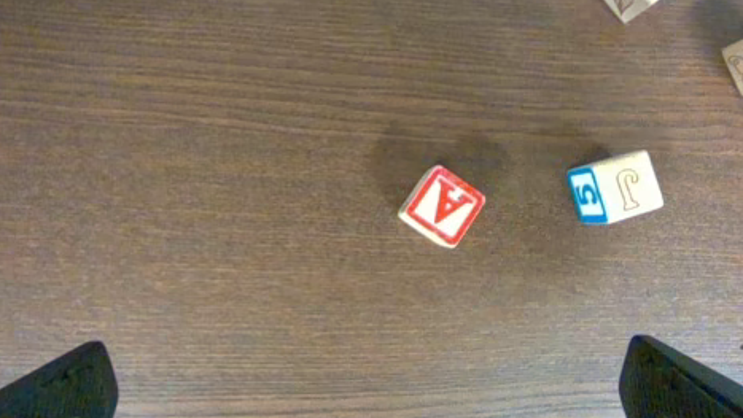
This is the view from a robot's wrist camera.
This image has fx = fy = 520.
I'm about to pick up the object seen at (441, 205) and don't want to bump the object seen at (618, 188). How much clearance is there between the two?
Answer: ~5.4 centimetres
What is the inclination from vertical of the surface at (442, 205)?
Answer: ~89 deg
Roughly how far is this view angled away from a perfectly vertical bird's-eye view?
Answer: ~4 deg
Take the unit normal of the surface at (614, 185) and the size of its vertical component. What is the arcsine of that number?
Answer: ~87 deg
